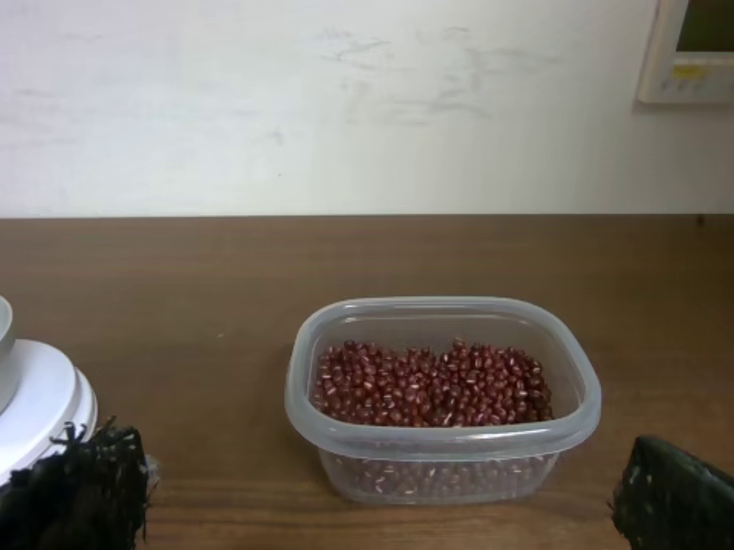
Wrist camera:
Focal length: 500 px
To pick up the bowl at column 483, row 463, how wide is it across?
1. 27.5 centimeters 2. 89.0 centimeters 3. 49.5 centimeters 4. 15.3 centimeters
4
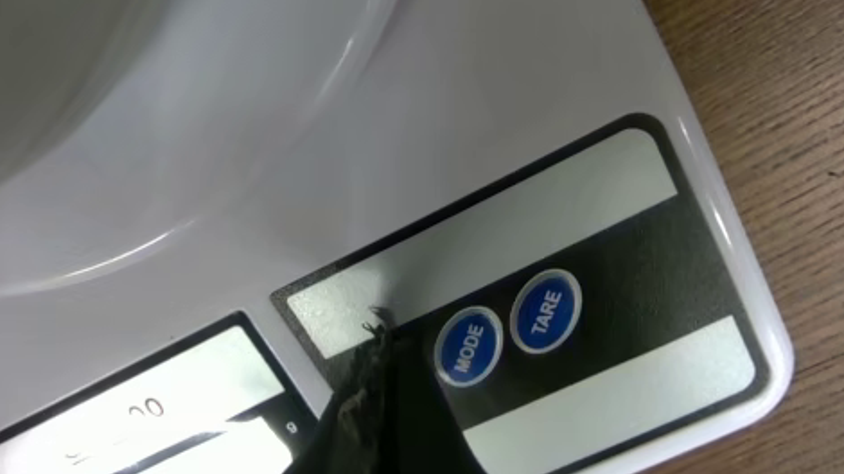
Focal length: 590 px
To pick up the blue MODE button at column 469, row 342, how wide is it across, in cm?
1.1 centimeters
